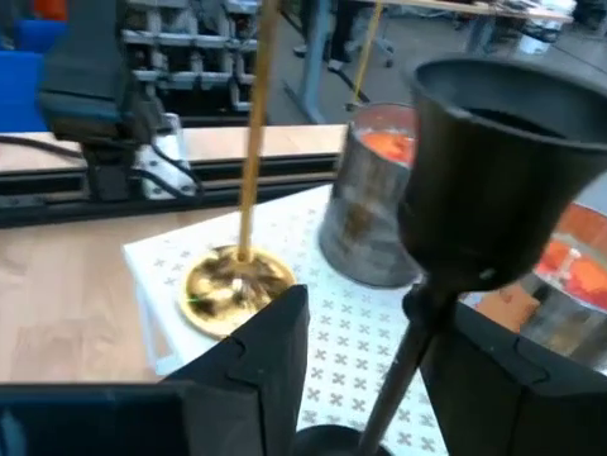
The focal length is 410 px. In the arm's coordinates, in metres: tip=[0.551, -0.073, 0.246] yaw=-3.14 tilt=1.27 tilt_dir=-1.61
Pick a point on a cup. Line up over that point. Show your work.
Cup: at (520, 151)
Spot straight below the gripper: (357, 299)
Offset right in the picture ≈ 0.010 m
Offset up in the picture ≈ -0.023 m, ignoring height (the point only appears above the landing spot because of the viewpoint)
Picture right, in the arm's axes = (cos(yaw), sin(yaw)) = (cos(-3.14), sin(-3.14)) = (-1.000, -0.002)
Picture up, in the arm's axes = (-sin(yaw), cos(yaw)) = (0.002, -1.000)
Move = offset right × picture right + offset up × picture up = 0.010 × (-1.000, -0.002) + (-0.023) × (0.002, -1.000) = (-0.010, 0.023) m
Goal = tip + move = (0.551, -0.073) + (-0.010, 0.023) = (0.541, -0.050) m
Distance to move = √((-0.010)² + 0.023²) = 0.025 m
Lined up to begin with (within 0.02 m)? 0.025 ≥ 0.02, so no
